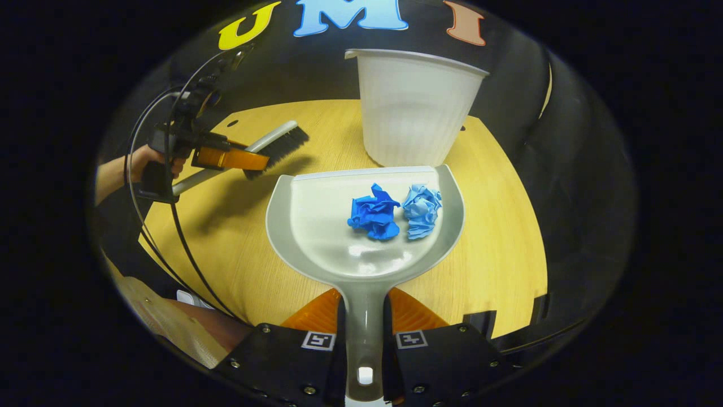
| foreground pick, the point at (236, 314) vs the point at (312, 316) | The point at (312, 316). |
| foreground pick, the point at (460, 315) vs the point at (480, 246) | The point at (460, 315). |
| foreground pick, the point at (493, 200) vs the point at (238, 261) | The point at (238, 261). |
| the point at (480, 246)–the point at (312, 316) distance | 9 in. |
